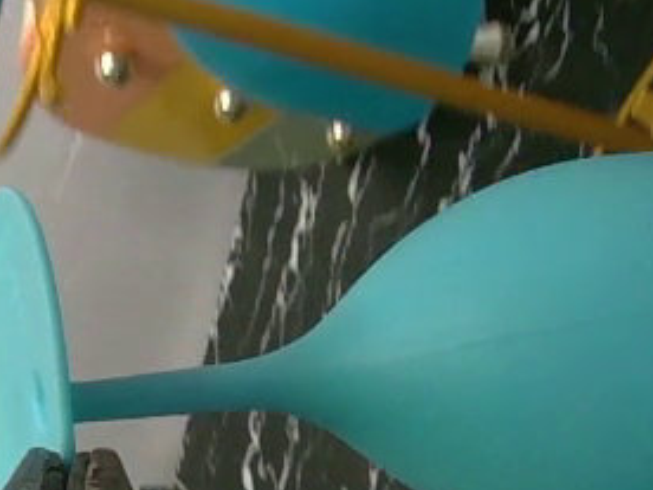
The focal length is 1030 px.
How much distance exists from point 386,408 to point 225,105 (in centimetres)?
44.2

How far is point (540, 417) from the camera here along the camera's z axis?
0.511 ft

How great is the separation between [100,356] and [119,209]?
12.5 centimetres

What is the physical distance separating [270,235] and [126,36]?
0.291 meters

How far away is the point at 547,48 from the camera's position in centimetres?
59.7

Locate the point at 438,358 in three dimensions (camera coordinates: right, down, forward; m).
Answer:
(0.016, 0.017, 0.158)

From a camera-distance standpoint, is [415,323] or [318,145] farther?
[318,145]

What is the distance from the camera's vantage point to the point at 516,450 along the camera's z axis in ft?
0.517

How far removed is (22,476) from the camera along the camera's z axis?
4.82 inches

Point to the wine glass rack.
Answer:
(372, 53)

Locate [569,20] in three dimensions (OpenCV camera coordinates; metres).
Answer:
(0.123, -0.117, 0.589)

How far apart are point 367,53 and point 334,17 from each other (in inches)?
1.31

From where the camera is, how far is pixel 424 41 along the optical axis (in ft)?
1.211

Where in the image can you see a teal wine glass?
(632, 349)

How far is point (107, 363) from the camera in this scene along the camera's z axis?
0.848 m

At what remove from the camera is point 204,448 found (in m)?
0.832

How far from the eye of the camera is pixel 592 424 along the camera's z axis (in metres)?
0.156

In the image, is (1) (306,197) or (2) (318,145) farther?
(1) (306,197)

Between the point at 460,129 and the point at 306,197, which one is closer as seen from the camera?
the point at 460,129
